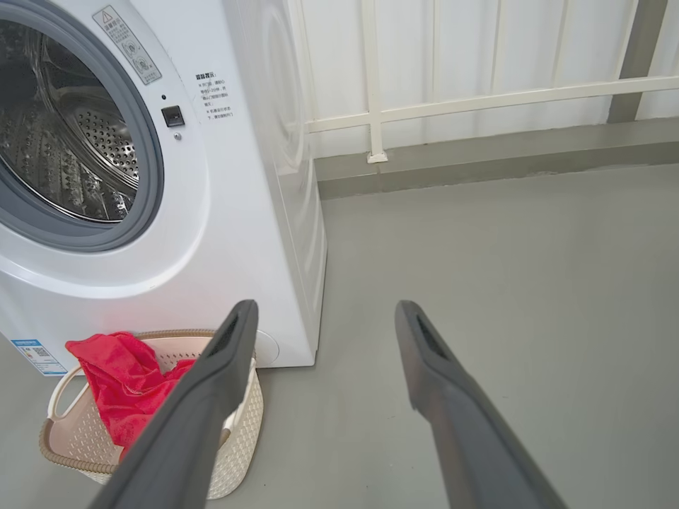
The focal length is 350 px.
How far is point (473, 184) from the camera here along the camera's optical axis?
1107mm

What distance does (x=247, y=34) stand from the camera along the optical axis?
0.362 m

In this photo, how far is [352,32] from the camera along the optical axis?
104.3 centimetres

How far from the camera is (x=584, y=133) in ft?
3.798

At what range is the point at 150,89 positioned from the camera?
36.2 cm

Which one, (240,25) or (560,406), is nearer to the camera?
(240,25)

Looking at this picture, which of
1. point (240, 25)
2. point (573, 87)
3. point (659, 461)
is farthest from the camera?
point (573, 87)

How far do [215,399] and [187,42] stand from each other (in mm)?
368

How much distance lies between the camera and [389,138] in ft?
4.202

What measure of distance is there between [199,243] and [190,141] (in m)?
0.133

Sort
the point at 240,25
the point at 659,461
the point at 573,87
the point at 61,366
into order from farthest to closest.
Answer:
the point at 573,87 → the point at 61,366 → the point at 659,461 → the point at 240,25

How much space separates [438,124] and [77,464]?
4.280 ft

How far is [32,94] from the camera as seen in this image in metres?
0.578

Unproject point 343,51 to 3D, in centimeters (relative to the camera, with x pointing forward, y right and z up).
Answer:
(107.2, 1.1, 62.8)

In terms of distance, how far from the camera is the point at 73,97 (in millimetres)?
626

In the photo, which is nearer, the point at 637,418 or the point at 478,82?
the point at 637,418

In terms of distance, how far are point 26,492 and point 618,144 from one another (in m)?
1.589

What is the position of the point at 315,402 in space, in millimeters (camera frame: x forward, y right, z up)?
(561, -39, -239)

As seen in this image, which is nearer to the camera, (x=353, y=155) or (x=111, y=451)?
(x=111, y=451)

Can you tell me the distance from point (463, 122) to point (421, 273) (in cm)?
72.9

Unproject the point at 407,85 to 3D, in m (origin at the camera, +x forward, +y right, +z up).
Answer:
(1.137, 0.219, 0.545)

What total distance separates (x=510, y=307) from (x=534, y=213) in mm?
377

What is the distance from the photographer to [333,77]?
111.4 centimetres
